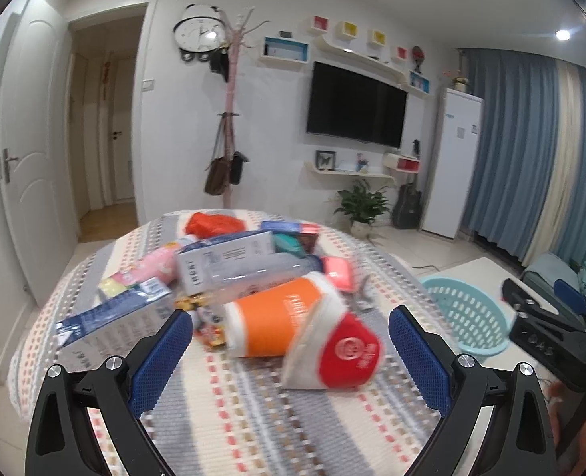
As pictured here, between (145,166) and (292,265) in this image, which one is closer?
(292,265)

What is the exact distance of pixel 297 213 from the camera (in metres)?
2.185

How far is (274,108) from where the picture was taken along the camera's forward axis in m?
1.722

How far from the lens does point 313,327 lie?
0.596ft

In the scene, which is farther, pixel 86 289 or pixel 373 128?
pixel 373 128

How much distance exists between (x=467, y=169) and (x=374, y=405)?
281.2 centimetres

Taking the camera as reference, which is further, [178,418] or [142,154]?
[142,154]

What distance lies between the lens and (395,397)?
0.182 m

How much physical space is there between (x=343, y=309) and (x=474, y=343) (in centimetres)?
54.9

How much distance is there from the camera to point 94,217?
7.263ft

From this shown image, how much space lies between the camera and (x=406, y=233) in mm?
2514

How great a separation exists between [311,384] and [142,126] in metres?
1.907

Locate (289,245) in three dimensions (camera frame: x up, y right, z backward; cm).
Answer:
(-1.1, -0.5, -33.1)

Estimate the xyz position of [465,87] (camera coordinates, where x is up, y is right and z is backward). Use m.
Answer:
(1.720, 1.962, -1.875)

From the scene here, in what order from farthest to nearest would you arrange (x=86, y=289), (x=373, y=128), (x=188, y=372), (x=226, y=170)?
(x=373, y=128) > (x=226, y=170) > (x=86, y=289) > (x=188, y=372)

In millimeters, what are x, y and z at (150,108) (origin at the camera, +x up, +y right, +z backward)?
(945, -1028, -1378)

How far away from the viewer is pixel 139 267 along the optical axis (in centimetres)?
24.5

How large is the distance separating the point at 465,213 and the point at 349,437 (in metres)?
3.135

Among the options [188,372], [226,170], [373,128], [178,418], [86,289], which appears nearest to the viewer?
[178,418]

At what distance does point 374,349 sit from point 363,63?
7.823 ft

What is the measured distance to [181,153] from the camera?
63.71 inches

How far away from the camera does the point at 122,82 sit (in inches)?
84.88

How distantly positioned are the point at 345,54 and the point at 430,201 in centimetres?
179.1
